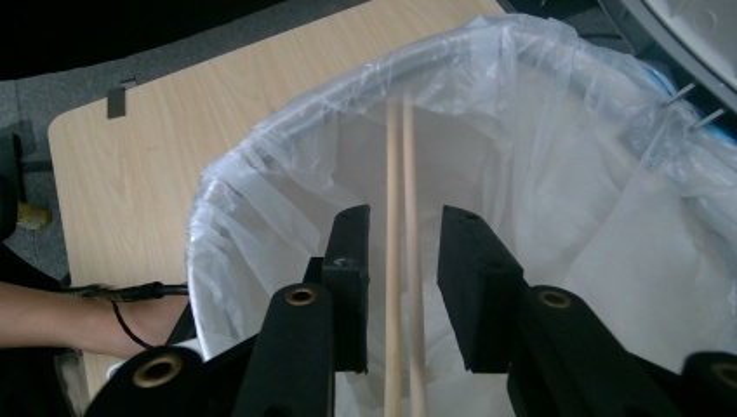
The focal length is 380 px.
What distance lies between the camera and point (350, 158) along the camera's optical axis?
0.198m

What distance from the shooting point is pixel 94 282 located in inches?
15.33

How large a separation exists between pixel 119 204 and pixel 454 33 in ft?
1.347

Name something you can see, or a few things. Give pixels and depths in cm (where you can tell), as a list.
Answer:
- white liner (557,200): 21.4 cm
- chopsticks (393,252)

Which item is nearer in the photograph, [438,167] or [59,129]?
[438,167]

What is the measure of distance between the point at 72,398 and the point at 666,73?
0.601m

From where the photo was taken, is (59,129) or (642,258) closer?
(642,258)

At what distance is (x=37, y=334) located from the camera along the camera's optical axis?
288 mm

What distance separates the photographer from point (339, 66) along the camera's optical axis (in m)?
0.486

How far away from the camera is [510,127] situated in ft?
0.659

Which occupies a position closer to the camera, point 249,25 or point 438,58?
point 438,58

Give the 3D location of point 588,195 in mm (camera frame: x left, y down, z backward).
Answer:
(-115, -8, -194)

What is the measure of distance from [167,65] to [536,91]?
4.880 feet

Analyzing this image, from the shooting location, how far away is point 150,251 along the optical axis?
40.1 cm

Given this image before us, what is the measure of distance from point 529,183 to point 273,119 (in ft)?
0.498

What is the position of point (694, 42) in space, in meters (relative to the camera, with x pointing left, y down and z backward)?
(-0.120, -0.062, -0.138)

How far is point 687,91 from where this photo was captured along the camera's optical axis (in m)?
0.146

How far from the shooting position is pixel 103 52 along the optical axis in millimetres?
1155
